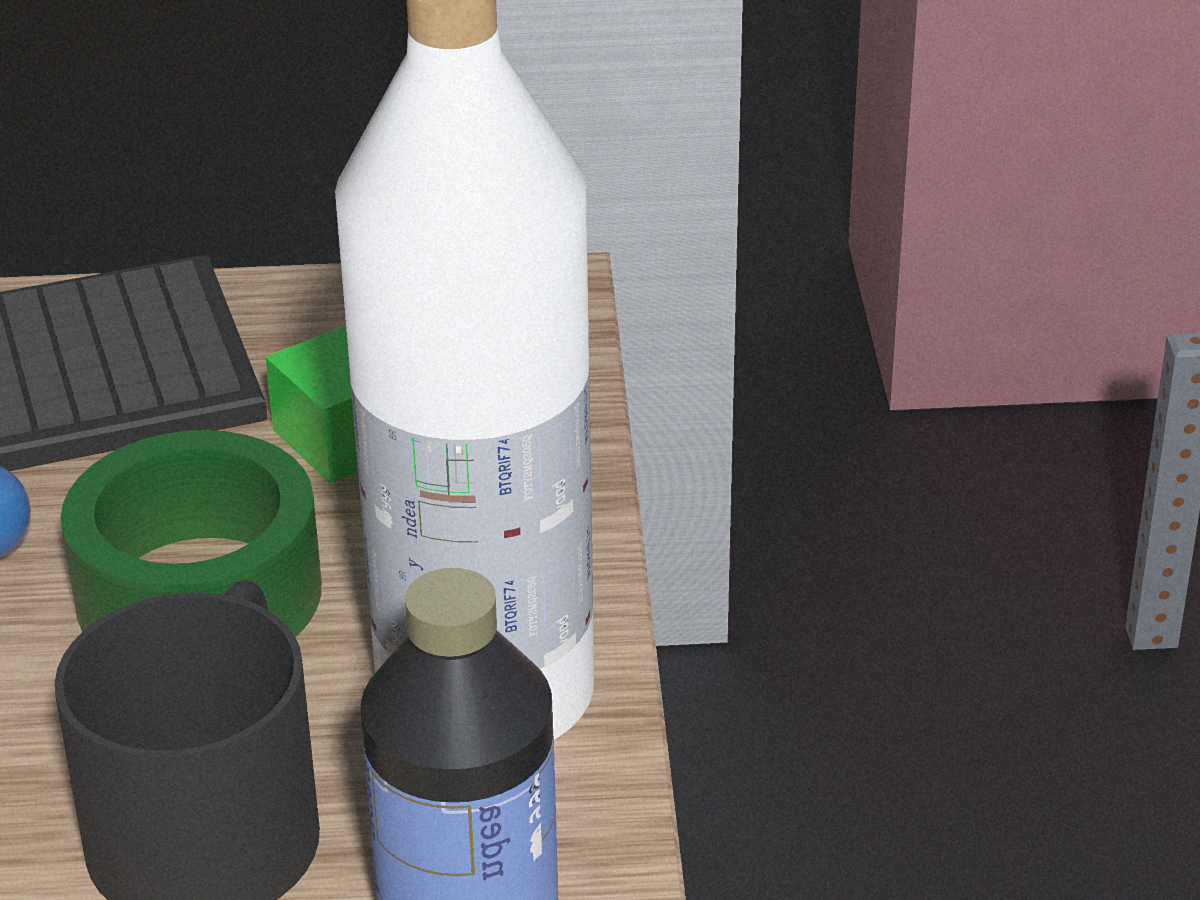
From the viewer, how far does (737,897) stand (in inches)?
86.11

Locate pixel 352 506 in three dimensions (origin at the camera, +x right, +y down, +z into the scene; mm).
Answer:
(-109, 25, 1167)

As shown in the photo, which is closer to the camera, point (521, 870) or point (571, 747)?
point (521, 870)

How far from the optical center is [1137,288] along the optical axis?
265.0cm

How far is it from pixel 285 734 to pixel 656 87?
3.983 feet

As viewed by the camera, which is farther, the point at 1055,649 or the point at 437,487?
the point at 1055,649

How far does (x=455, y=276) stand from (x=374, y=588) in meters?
0.16

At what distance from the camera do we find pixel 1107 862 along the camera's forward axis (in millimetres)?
2214

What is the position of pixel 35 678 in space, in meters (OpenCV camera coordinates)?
(-0.229, 0.093, 1.078)

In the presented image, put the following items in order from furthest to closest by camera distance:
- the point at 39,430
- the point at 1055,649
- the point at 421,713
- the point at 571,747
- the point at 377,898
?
the point at 1055,649, the point at 39,430, the point at 571,747, the point at 377,898, the point at 421,713

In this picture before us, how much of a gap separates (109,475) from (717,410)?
1.21 meters

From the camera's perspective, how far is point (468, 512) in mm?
965

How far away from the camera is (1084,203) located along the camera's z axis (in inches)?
101.80

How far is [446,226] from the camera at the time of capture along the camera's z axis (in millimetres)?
897

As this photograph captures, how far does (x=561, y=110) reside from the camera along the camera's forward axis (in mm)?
2092

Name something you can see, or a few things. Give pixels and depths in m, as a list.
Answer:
- mug (201, 796): 0.932 m

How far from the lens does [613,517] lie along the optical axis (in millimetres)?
1158

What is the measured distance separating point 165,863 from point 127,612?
9.5 cm
